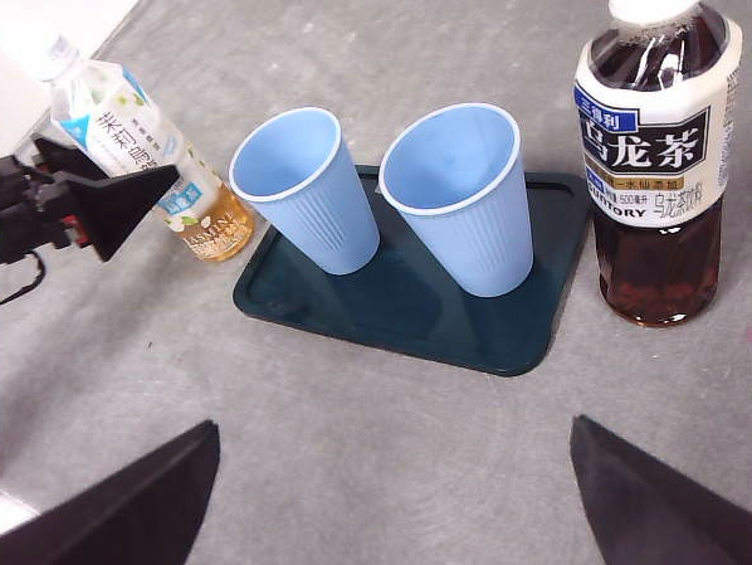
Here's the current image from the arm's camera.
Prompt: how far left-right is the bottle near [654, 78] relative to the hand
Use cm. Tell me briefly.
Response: 9.4cm right or so.

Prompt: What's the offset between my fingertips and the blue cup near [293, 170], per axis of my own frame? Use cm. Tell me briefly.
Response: 7.6cm left, 0.9cm up and 32.5cm forward in the hand's frame.

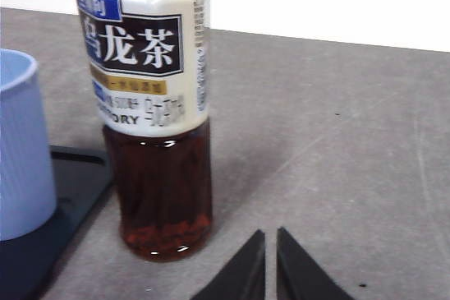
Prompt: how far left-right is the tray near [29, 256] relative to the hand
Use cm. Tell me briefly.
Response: 15.4cm left or so.

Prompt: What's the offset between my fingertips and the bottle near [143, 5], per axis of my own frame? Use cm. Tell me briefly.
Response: 5.5cm left, 7.3cm up and 6.8cm forward in the hand's frame.

